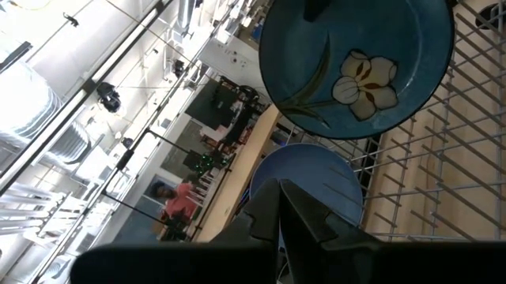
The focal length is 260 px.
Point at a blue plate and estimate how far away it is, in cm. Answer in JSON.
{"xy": [353, 63], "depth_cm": 29.8}
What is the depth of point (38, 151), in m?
2.220
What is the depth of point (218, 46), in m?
4.849
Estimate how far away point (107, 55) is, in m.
2.614
